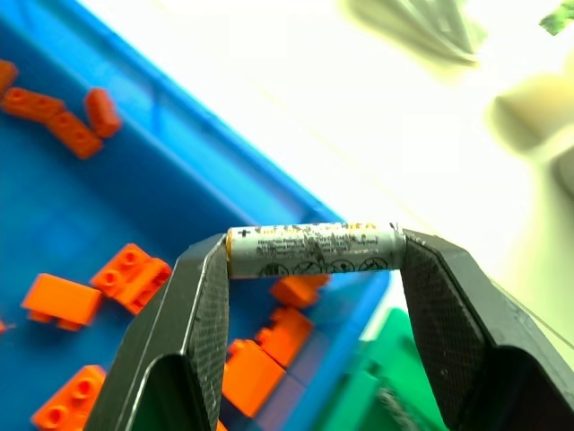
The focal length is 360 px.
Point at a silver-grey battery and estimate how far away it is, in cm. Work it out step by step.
Position in the image: (314, 250)
Edges: (228, 254), (404, 244)
Apparent size = sqrt((404 - 228)^2 + (254 - 244)^2) = 176 px
True size: about 4.7 cm
Depth = focal length * true size / apparent size = 360 * 4.7 / 176 = 9.6 cm
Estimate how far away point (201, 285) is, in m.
0.070
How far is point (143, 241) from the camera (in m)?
0.211
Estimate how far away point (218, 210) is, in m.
0.229
